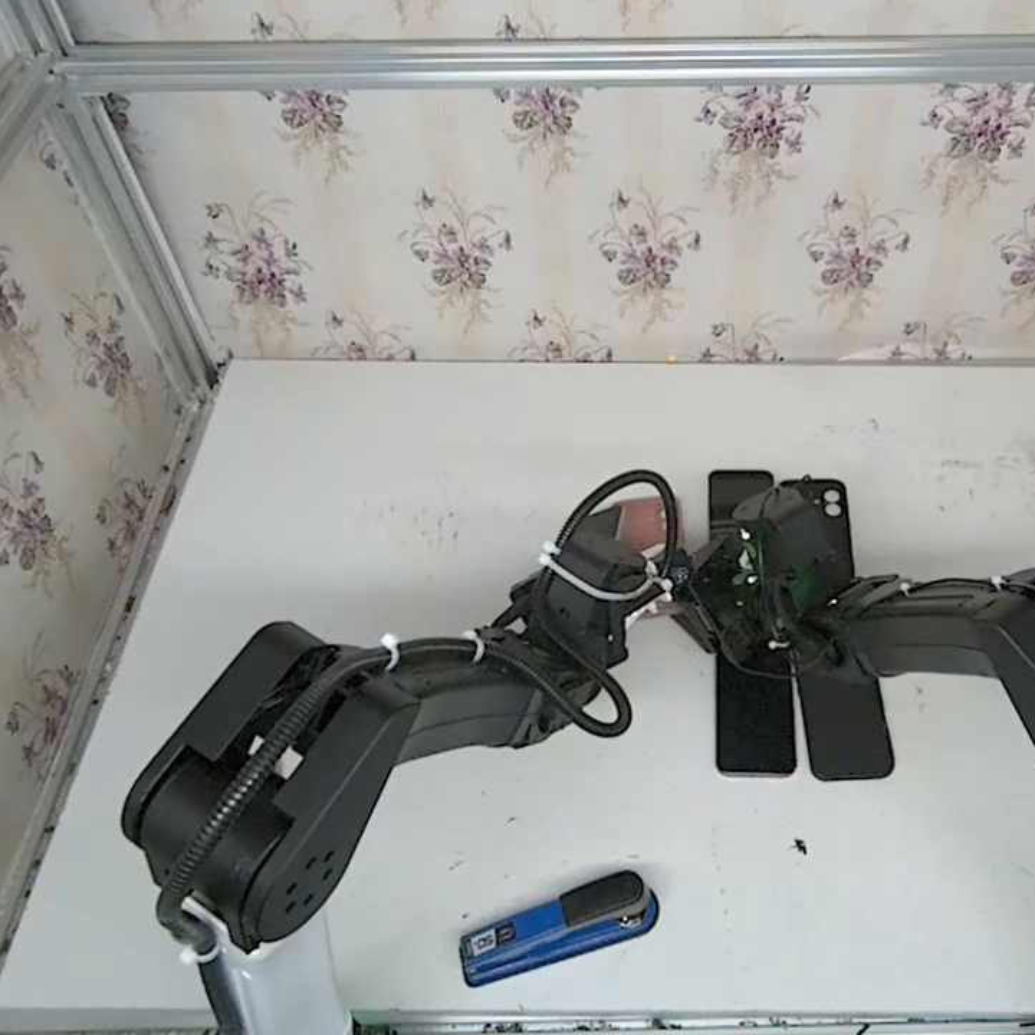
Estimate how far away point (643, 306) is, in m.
1.235
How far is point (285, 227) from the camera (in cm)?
115.8
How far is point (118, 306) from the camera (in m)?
1.108
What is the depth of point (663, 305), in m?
1.239
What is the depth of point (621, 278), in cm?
120.9
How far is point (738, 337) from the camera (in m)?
1.262
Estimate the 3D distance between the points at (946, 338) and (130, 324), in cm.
93.4
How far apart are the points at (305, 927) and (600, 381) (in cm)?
82.8
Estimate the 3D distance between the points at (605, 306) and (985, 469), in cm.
46.8
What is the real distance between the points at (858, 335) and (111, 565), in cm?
86.6
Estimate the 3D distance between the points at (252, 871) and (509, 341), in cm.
84.6
